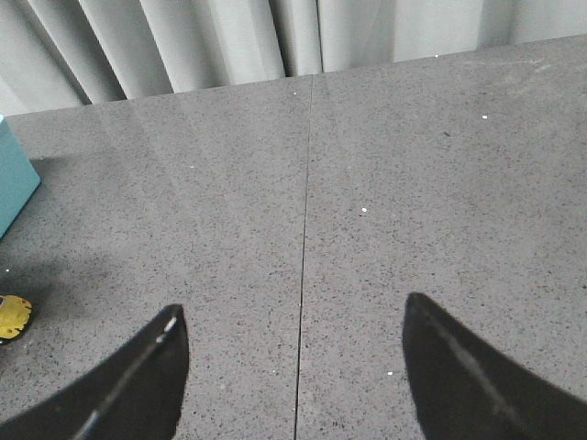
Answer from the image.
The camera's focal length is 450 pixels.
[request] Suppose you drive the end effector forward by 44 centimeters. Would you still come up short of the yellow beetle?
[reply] no
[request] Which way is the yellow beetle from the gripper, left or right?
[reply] left
